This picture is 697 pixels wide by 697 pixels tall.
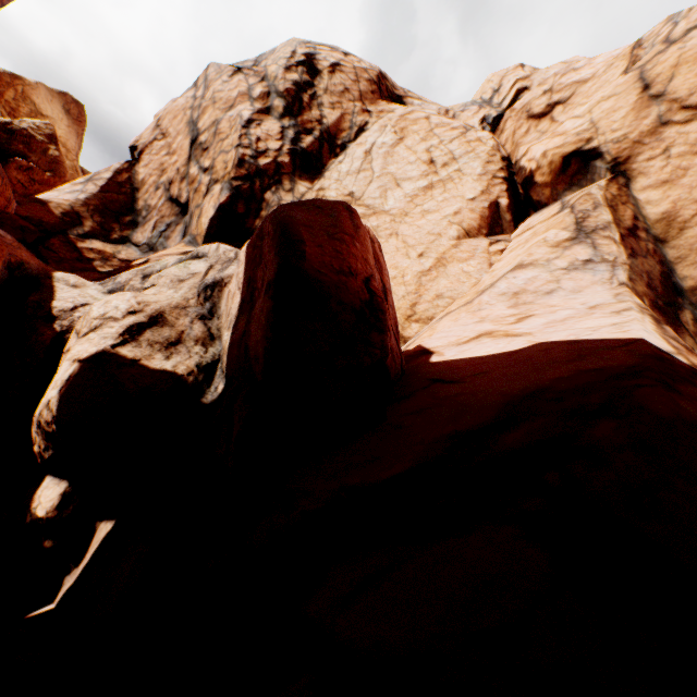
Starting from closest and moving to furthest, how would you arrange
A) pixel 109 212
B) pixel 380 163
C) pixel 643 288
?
pixel 643 288
pixel 380 163
pixel 109 212

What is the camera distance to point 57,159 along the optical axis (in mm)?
41312

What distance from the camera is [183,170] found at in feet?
68.3

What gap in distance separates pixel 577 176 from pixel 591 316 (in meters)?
10.7

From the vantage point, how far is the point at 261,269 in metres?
5.42

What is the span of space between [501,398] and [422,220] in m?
13.0

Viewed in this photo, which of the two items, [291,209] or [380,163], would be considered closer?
[291,209]

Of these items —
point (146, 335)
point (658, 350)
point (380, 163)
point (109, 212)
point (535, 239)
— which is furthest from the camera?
point (109, 212)

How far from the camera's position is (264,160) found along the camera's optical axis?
712 inches

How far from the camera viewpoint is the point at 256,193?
17922 millimetres

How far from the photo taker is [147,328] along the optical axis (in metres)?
6.53

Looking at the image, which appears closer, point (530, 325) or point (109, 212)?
point (530, 325)

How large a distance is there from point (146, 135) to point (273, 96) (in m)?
10.4

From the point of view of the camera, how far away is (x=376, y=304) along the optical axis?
4465 mm

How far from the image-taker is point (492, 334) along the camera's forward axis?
6754 mm

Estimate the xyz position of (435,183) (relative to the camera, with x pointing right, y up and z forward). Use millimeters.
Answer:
(4297, 8189, 17297)

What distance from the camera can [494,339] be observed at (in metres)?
6.45

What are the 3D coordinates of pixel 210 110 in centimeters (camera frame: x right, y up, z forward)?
(-820, 1417, 2075)

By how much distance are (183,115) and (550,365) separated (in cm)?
2695

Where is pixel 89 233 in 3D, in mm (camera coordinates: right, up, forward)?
(-14693, 6527, 19797)

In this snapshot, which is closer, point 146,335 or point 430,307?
point 146,335

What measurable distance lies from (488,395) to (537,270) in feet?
23.5

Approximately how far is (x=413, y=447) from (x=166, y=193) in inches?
938
